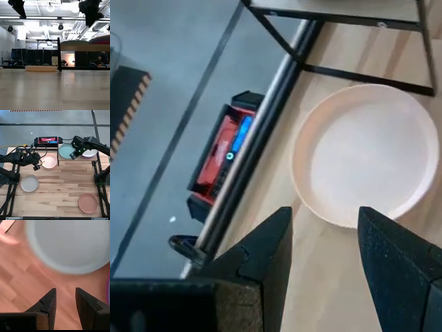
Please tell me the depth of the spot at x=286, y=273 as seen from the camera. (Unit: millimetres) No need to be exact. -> approximately 87 mm
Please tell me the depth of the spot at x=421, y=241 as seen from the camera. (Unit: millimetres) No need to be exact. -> approximately 73 mm
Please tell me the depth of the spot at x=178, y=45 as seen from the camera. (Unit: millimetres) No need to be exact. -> approximately 2225 mm
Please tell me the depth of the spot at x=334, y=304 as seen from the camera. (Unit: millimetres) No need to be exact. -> approximately 349 mm
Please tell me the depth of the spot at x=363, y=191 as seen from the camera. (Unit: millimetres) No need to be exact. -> approximately 367 mm
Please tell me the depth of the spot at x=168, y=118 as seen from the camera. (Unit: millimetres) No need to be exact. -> approximately 2042 mm
